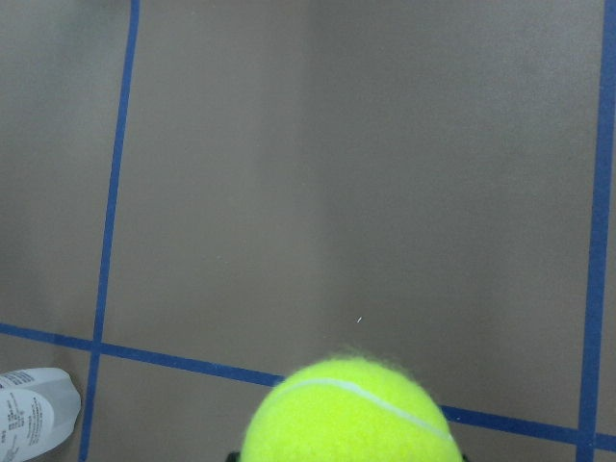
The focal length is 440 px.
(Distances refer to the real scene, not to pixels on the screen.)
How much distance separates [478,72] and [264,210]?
0.643 feet

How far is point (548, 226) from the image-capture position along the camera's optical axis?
0.31 m

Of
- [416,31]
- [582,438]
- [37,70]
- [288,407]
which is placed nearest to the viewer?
[288,407]

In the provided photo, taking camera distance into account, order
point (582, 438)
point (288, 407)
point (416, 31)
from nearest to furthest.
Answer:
point (288, 407) → point (582, 438) → point (416, 31)

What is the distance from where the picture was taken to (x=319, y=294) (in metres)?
0.35

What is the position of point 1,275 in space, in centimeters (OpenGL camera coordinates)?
(-31.4, -4.8, -45.2)

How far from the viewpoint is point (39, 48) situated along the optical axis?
1.523 ft

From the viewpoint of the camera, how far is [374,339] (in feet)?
1.10

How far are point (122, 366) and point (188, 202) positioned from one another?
159 mm

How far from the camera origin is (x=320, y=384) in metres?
0.13

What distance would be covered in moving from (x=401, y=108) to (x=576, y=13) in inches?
5.28

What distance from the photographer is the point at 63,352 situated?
0.42 metres

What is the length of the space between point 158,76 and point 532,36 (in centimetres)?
31.7

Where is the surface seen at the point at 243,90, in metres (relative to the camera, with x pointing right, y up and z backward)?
(-0.057, 0.121, -0.387)

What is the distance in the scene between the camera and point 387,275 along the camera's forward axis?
1.101 feet

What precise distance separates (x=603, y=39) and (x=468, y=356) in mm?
239

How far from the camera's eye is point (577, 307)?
29.6cm

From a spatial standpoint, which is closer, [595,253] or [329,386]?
[329,386]

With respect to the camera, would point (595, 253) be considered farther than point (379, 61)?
No

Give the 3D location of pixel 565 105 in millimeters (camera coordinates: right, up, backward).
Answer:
(179, 86, -309)

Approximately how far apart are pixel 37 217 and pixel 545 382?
1.543ft

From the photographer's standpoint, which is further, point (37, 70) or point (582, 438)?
point (37, 70)

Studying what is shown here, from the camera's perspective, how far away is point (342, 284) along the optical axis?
1.134 ft
